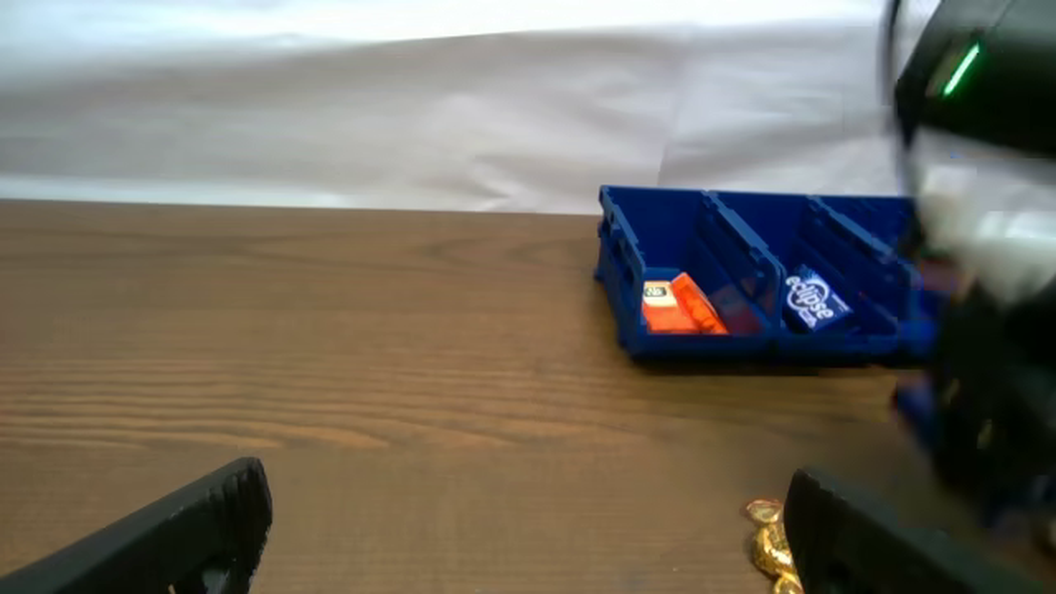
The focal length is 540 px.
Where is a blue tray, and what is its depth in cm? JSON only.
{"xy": [735, 238], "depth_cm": 41.0}
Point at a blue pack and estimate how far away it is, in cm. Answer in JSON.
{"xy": [815, 307], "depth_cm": 41.6}
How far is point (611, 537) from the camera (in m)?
0.279
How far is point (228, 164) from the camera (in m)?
0.588
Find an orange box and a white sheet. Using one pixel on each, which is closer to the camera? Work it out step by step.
Orange box: pixel (690, 297), depth ≈ 42.1 cm
White sheet: pixel (405, 104), depth ≈ 56.1 cm
Comparison: 42.1 < 56.1
Answer: orange box
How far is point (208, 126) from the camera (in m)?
0.565
